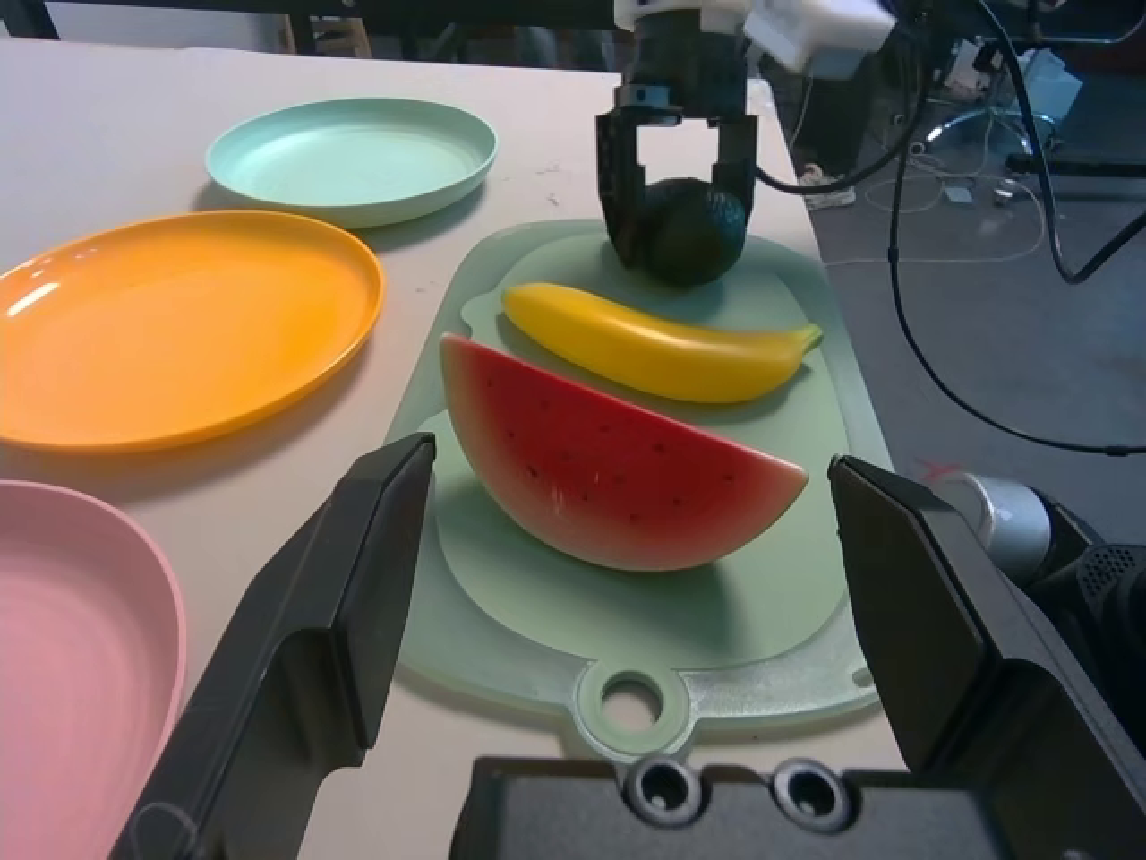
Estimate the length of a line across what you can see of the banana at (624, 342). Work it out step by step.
Actual size ≈ 13.8 cm
Opposite edges: (518, 326), (796, 370)
Apparent size = √((796 − 518)² + (370 − 326)²) = 281 px
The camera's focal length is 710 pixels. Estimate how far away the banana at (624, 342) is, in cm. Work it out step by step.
Distance = focal length × actual size / apparent size = 710 × 13.8 / 281 = 34.9 cm
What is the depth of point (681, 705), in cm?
21.8
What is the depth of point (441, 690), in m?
0.226
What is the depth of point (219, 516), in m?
0.277
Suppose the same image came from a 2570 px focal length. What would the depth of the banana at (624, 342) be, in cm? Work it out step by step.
Distance = focal length × actual size / apparent size = 2570 × 13.8 / 281 = 126.2 cm
